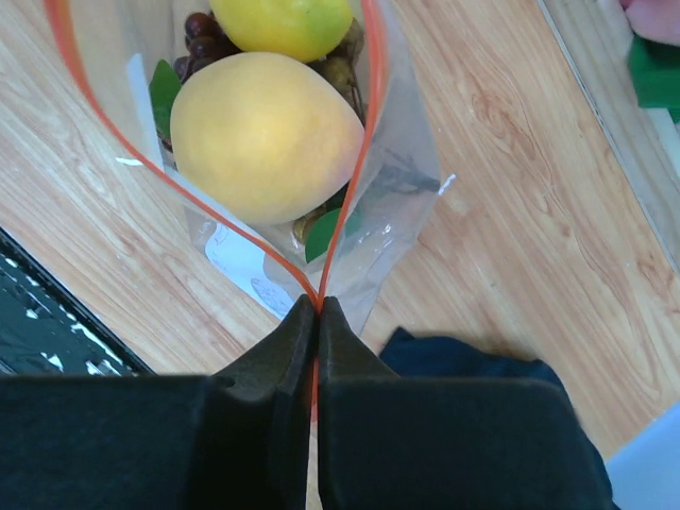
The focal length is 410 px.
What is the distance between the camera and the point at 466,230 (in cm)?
37.5

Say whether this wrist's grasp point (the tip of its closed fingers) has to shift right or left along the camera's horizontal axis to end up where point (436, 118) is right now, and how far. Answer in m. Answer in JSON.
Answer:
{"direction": "right", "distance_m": 0.090}

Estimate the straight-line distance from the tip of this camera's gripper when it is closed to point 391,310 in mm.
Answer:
237

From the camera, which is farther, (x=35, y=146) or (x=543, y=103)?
(x=543, y=103)

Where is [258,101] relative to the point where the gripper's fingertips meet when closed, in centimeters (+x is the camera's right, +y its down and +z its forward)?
(-2.5, -7.9, 1.4)

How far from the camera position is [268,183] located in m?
0.17

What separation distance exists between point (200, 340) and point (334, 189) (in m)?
0.22

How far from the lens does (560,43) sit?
0.35m

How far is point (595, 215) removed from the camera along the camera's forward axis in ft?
1.30

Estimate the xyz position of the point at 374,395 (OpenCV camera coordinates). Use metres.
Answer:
(0.003, 0.011, 0.032)

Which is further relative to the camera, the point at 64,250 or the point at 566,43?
the point at 566,43

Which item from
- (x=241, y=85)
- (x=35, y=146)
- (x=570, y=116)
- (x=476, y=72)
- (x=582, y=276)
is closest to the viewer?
(x=241, y=85)

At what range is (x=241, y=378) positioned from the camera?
0.08 metres

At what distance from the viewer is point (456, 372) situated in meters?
0.37

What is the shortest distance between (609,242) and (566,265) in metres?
0.05

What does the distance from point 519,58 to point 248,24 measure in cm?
26.3

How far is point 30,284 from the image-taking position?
0.32 meters

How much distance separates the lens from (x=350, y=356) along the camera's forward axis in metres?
0.09

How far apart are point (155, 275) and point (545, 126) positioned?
360mm

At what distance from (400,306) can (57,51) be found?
1.082 feet

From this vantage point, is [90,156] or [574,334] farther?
[574,334]

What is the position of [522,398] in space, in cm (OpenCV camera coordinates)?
(1.4, 1.1, 3.2)

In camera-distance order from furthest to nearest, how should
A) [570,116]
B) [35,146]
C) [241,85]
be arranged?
[570,116]
[35,146]
[241,85]

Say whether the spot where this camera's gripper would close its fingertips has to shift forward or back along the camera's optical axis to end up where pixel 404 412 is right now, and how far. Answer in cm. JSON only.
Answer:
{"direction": "back", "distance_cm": 11.8}

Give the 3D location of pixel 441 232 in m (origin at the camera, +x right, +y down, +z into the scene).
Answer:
(0.094, -0.018, 0.370)

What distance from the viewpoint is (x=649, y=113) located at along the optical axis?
1.072 feet

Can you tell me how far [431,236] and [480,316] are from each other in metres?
0.10
